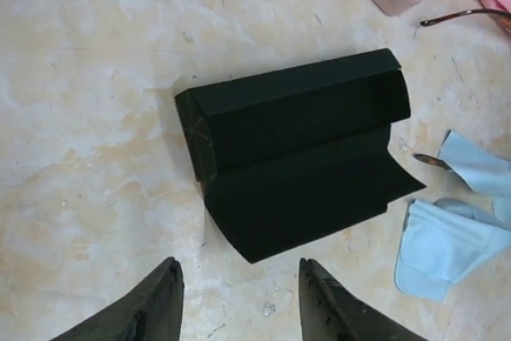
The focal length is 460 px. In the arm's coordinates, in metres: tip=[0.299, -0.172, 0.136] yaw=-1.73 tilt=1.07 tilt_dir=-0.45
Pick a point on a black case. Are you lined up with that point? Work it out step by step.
Black case: pixel (294, 165)
Where the gripper would land if it went straight down: (142, 271)
Error right in the image ~ 0.092 m
Error up in the image ~ 0.068 m
Image right, in the arm's axes = (cos(yaw), sin(yaw)) = (cos(-1.73), sin(-1.73)) = (-0.159, -0.987)
Image up, in the arm's axes = (-sin(yaw), cos(yaw)) = (0.987, -0.159)
Move = error right * image right + error up * image up = 0.092 * (-0.159, -0.987) + 0.068 * (0.987, -0.159) = (0.052, -0.102) m
Goal = tip + move = (0.299, -0.172) + (0.052, -0.102) = (0.351, -0.274) m
Length of the move = sqrt(0.052**2 + (-0.102)**2) = 0.114 m
Lined up (within 0.02 m)? 0.114 >= 0.02, so no
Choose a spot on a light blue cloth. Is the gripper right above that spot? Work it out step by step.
Light blue cloth: pixel (450, 238)
Where the gripper would land if it went straight down: (142, 271)
Error right in the image ~ 0.243 m
Error up in the image ~ 0.026 m
Image right, in the arm's axes = (cos(yaw), sin(yaw)) = (cos(-1.73), sin(-1.73)) = (-0.159, -0.987)
Image up, in the arm's axes = (-sin(yaw), cos(yaw)) = (0.987, -0.159)
Move = error right * image right + error up * image up = 0.243 * (-0.159, -0.987) + 0.026 * (0.987, -0.159) = (-0.013, -0.244) m
Goal = tip + move = (0.299, -0.172) + (-0.013, -0.244) = (0.286, -0.416) m
Length of the move = sqrt((-0.013)**2 + (-0.244)**2) = 0.244 m
Lined up (within 0.02 m)? 0.244 >= 0.02, so no
